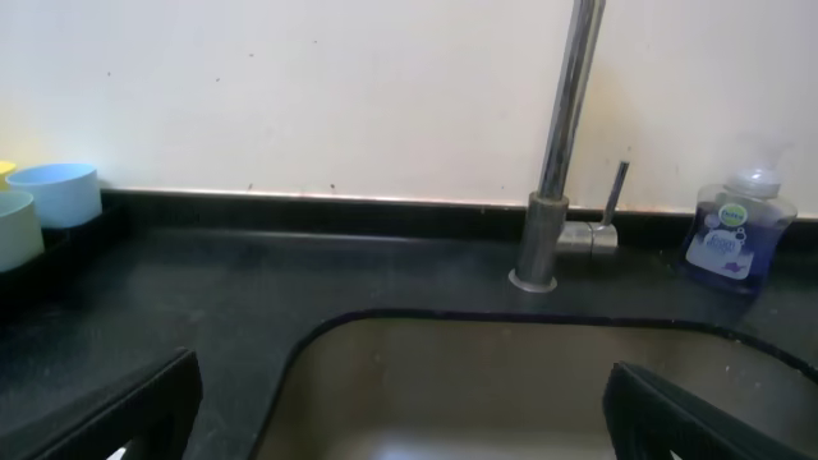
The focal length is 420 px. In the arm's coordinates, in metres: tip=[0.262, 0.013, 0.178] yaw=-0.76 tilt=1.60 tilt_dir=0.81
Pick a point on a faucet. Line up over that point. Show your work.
Faucet: at (552, 235)
Spot straight below the gripper: below the picture
Gap right in the picture ≈ 0.132 m
Gap up in the picture ≈ 0.278 m
Picture right, in the arm's axes = (cos(yaw), sin(yaw)) = (cos(-0.76), sin(-0.76)) = (0.725, -0.689)
Picture up, in the arm's axes = (-sin(yaw), cos(yaw)) = (0.689, 0.725)
Move = gap right × picture right + gap up × picture up = 0.132 × (0.725, -0.689) + 0.278 × (0.689, 0.725) = (0.287, 0.111) m
Goal = tip + move = (0.262, 0.013) + (0.287, 0.111) = (0.549, 0.124) m
Distance to move = √(0.287² + 0.111²) = 0.308 m
Lined up to begin with (within 0.02 m)? 0.308 ≥ 0.02, so no
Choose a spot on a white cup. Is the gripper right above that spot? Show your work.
White cup: at (21, 235)
Spot straight below the gripper: below the picture
Gap right in the picture ≈ -0.345 m
Gap up in the picture ≈ 0.244 m
Picture right, in the arm's axes = (cos(yaw), sin(yaw)) = (cos(-0.76), sin(-0.76)) = (0.725, -0.689)
Picture up, in the arm's axes = (-sin(yaw), cos(yaw)) = (0.689, 0.725)
Move = gap right × picture right + gap up × picture up = -0.345 × (0.725, -0.689) + 0.244 × (0.689, 0.725) = (-0.082, 0.415) m
Goal = tip + move = (0.262, 0.013) + (-0.082, 0.415) = (0.180, 0.428) m
Distance to move = √((-0.082)² + 0.415²) = 0.423 m
Lined up (within 0.02 m)? 0.423 ≥ 0.02, so no
